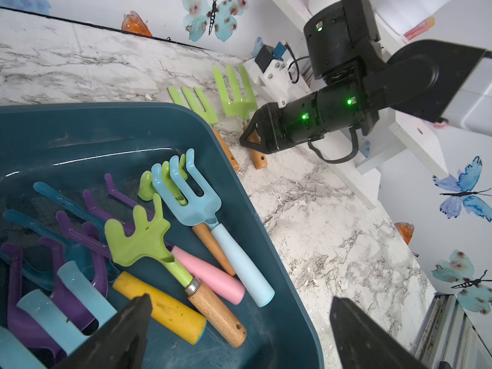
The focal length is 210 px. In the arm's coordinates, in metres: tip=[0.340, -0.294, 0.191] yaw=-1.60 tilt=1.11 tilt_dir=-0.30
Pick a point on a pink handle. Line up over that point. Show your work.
Pink handle: at (227, 286)
Going straight down, the gripper lands at: (169, 319)
Gap right in the picture ≈ 0.063 m
Gap up in the picture ≈ 0.034 m
Picture right, in the arm's axes = (cos(yaw), sin(yaw)) = (cos(-1.60), sin(-1.60)) = (-0.029, -1.000)
Picture up, in the arm's axes = (-sin(yaw), cos(yaw)) = (1.000, -0.029)
Move = gap right × picture right + gap up × picture up = 0.063 × (-0.029, -1.000) + 0.034 × (1.000, -0.029) = (0.032, -0.064) m
Goal = tip + move = (0.340, -0.294) + (0.032, -0.064) = (0.372, -0.358) m
Length of the move = √(0.032² + (-0.064)²) = 0.072 m
Lined up before moving (within 0.02 m)? 0.072 ≥ 0.02, so no
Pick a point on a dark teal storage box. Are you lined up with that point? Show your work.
Dark teal storage box: at (1, 141)
Going straight down, the gripper lands at: (169, 319)
Gap right in the picture ≈ -0.178 m
Gap up in the picture ≈ 0.127 m
Picture right, in the arm's axes = (cos(yaw), sin(yaw)) = (cos(-1.60), sin(-1.60)) = (-0.029, -1.000)
Picture up, in the arm's axes = (-sin(yaw), cos(yaw)) = (1.000, -0.029)
Move = gap right × picture right + gap up × picture up = -0.178 × (-0.029, -1.000) + 0.127 × (1.000, -0.029) = (0.132, 0.174) m
Goal = tip + move = (0.340, -0.294) + (0.132, 0.174) = (0.472, -0.120) m
Length of the move = √(0.132² + 0.174²) = 0.218 m
Lined up (within 0.02 m)? 0.218 ≥ 0.02, so no
